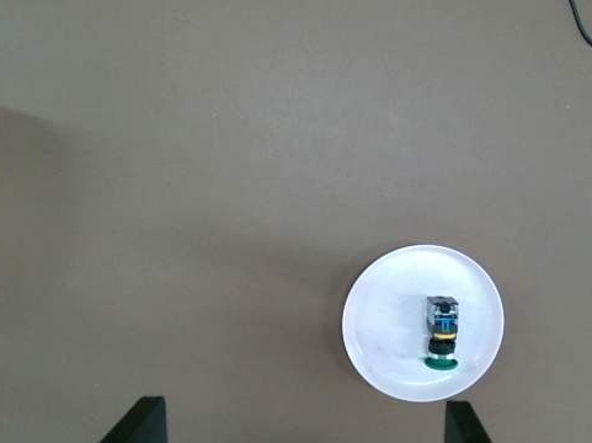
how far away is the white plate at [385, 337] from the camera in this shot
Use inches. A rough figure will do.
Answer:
22 in.
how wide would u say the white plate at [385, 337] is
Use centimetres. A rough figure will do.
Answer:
19 cm.
